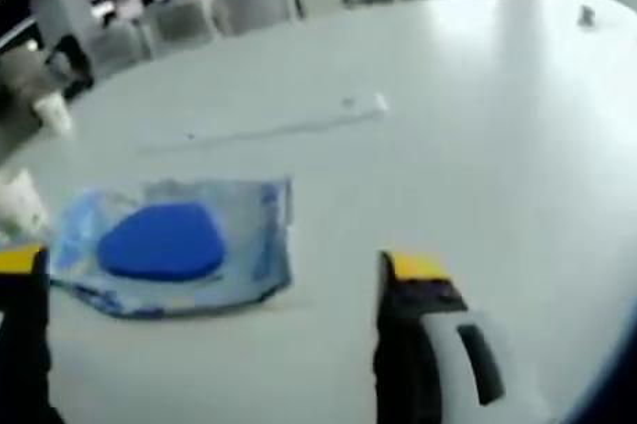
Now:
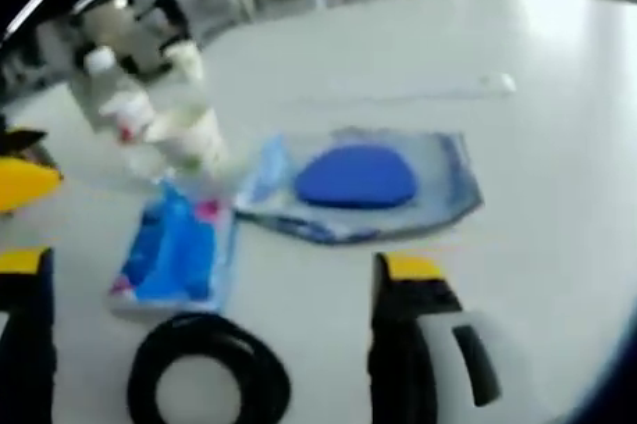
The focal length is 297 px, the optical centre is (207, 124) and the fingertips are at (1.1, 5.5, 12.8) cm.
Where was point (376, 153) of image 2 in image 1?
[182, 213]
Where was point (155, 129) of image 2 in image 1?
out of view
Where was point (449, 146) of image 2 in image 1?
[271, 199]
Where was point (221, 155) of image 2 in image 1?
[41, 217]
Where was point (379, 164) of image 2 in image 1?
[182, 227]
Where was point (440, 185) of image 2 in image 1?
[250, 252]
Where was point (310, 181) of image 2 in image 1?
[111, 246]
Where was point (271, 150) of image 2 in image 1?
[81, 211]
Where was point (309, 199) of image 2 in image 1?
[108, 267]
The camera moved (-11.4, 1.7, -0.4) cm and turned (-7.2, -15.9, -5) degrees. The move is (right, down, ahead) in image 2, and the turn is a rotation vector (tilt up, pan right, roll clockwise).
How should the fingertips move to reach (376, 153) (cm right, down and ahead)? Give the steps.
Same point in image 1: (182, 213)
Lens distortion: too large to triangulate
Depth ≈ 24.1 cm
Right of the camera ≈ 15.5 cm
Down from the camera ≈ 2.7 cm
Offset = (right, down, depth) − fingertips = (15.5, 2.7, 24.1) − (1.1, 5.5, 12.8) = (14.4, -2.8, 11.3) cm
Between the fingers? no
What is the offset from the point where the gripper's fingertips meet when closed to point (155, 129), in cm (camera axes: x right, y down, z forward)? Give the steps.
Same point in image 1: out of view, so can't triangulate
Depth ≈ 31.8 cm
Right of the camera = (x − centre x) × depth / focal length = (155 − 207) × 31.8 / 297 = -5.6 cm
Down from the camera = (y − centre y) × depth / focal length = (129 − 124) × 31.8 / 297 = 0.5 cm
Offset = (right, down, depth) − fingertips = (-5.6, 0.5, 31.8) − (1.1, 5.5, 12.8) = (-6.7, -5.0, 19.0) cm
Between the fingers? no
